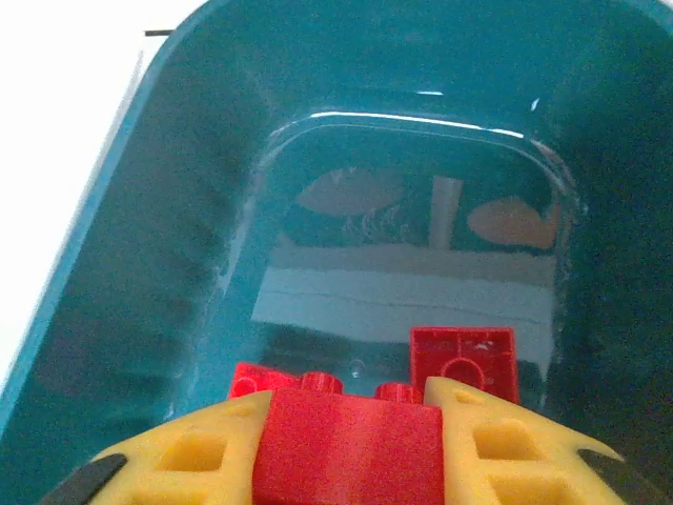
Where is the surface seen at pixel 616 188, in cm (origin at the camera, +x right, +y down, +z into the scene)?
(9.3, -2.3, 13.7)

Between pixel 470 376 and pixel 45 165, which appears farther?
pixel 45 165

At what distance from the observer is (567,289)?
0.483 feet

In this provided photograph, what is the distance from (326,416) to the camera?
6.9 centimetres

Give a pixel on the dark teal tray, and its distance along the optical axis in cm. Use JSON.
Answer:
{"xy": [159, 210], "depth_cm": 14.6}

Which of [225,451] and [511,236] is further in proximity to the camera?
[511,236]

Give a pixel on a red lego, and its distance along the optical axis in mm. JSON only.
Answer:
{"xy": [347, 453], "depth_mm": 65}

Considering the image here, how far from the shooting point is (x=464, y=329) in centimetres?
13.1

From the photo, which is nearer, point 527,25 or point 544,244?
point 527,25

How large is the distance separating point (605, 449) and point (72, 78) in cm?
28.3

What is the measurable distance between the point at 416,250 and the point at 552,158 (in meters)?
0.063

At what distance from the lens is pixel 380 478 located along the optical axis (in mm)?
62

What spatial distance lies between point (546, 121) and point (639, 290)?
0.071 metres

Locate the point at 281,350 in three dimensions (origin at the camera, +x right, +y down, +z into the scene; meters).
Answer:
(-0.022, 0.037, 0.163)

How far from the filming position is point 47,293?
0.385 feet

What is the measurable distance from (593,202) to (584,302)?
1.44 inches

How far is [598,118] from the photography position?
0.135 metres

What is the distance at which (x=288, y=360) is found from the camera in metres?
0.162

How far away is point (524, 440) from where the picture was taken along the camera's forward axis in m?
0.067
